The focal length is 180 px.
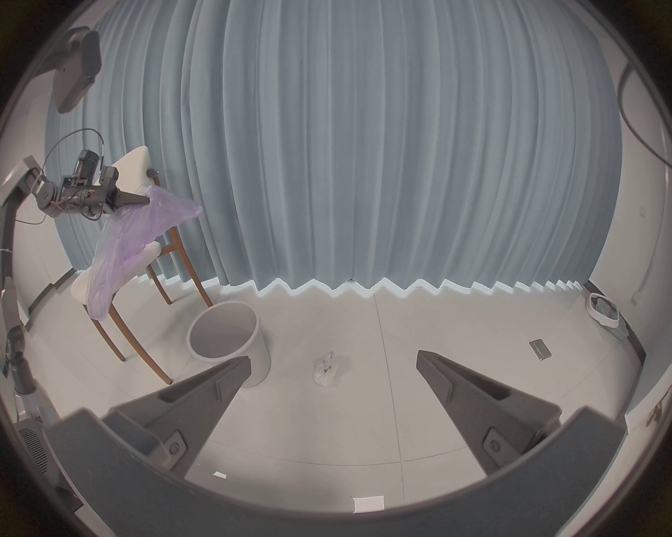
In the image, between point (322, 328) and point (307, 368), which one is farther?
point (322, 328)

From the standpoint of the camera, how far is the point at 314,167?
0.68m

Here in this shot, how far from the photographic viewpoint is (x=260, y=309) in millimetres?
840

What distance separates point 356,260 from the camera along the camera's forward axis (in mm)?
892

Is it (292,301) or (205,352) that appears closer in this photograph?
(205,352)

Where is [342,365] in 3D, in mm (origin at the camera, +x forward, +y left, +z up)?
(605, -29, -342)

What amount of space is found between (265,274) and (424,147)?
939 mm

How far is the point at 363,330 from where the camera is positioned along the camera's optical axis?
0.73 metres

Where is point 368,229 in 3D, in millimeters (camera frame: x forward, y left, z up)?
(760, -147, 174)

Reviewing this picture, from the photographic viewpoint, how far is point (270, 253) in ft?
3.01

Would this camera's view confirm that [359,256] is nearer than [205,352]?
No

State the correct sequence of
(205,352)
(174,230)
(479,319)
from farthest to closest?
(479,319) > (174,230) > (205,352)

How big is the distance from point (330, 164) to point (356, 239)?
35.6cm

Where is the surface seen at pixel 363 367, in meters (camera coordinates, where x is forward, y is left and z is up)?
(0.593, -0.101, -0.346)

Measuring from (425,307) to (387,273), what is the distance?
259mm

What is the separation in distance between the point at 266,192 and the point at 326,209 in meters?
0.29

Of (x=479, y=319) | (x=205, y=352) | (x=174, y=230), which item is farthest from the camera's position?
(x=479, y=319)

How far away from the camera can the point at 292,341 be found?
27.22 inches

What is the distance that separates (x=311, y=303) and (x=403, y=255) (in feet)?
1.64

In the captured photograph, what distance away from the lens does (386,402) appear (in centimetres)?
48.4

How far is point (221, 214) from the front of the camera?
29.32 inches

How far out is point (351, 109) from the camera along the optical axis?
1.762ft

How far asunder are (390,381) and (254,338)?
462mm
